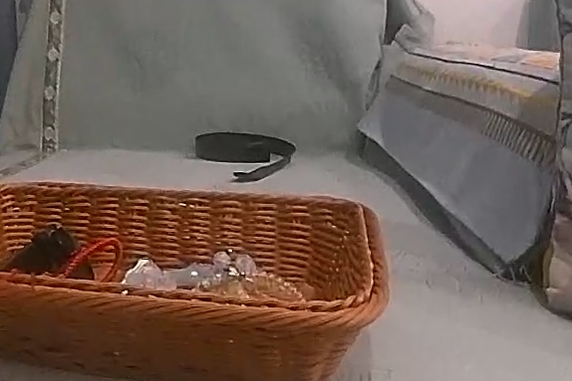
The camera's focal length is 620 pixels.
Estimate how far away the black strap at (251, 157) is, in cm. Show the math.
True size ≈ 17.1 cm
Endpoints: (197, 157), (291, 157)
Apparent size = 291 − 197 = 94 px
Distance from the camera = focal length × true size ÷ apparent size = 620 × 17.1 ÷ 94 = 112.8 cm
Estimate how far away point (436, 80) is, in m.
0.871
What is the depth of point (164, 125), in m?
1.198
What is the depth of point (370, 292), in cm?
27.7
